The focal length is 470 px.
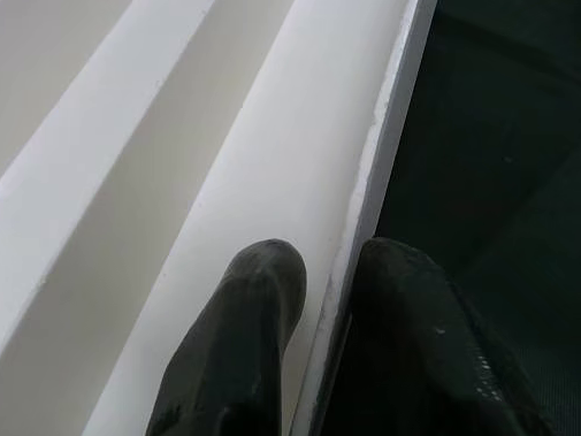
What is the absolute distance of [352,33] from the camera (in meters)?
0.191

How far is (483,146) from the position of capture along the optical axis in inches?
5.81

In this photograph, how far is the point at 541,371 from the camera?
107 mm

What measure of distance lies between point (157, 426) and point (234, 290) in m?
0.023

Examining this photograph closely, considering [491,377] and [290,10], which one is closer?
[491,377]

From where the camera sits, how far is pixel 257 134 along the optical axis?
0.179 metres

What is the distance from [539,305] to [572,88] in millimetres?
80

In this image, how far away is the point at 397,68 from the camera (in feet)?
0.418

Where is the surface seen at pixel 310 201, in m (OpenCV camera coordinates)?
(0.006, -0.005, 0.154)

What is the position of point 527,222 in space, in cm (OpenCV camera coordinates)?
(6.6, 0.1, 13.1)

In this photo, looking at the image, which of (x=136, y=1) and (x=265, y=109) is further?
(x=136, y=1)

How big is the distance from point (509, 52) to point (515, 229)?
7.5 cm

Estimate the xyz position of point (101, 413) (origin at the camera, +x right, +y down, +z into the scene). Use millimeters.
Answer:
(-53, 55, 127)

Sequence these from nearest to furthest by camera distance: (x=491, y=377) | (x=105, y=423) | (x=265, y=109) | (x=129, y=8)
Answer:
(x=491, y=377) → (x=105, y=423) → (x=265, y=109) → (x=129, y=8)

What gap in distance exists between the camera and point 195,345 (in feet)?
0.219

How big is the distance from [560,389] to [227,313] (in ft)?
0.271

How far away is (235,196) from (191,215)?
0.057ft

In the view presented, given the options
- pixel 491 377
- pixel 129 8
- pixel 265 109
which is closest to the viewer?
pixel 491 377

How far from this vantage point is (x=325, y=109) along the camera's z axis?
17.7 cm

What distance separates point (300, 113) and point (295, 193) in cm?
3.8

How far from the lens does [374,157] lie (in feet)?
0.368

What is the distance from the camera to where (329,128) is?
0.564 feet

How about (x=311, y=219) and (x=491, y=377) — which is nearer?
(x=491, y=377)
